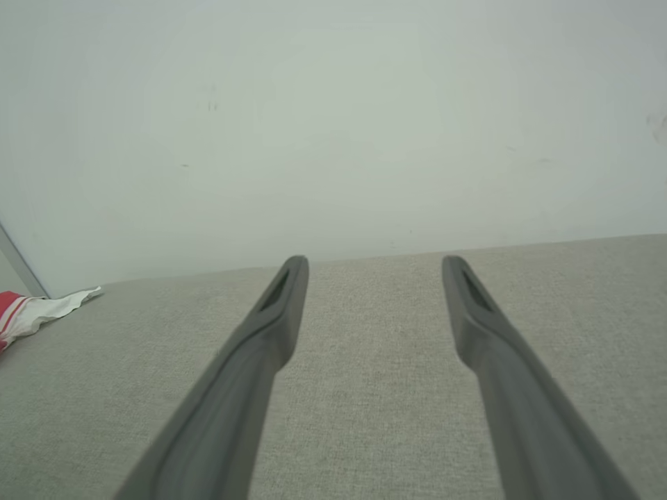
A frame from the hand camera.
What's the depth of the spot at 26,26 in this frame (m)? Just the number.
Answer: 0.651
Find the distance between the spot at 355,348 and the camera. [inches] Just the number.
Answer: 12.4
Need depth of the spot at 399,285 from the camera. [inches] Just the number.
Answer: 15.6
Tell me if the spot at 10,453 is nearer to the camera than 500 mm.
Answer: Yes
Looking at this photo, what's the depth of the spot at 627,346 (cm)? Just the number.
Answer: 24.2
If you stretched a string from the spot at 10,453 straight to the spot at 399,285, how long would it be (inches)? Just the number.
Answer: 15.7
